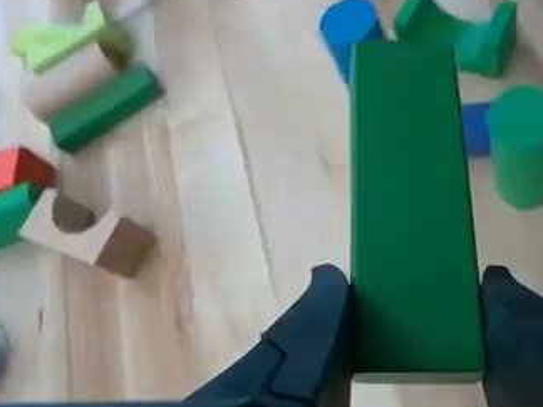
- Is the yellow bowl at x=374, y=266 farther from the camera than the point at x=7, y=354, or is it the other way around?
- not in frame
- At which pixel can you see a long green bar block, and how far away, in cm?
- x=409, y=215, 10.2 cm
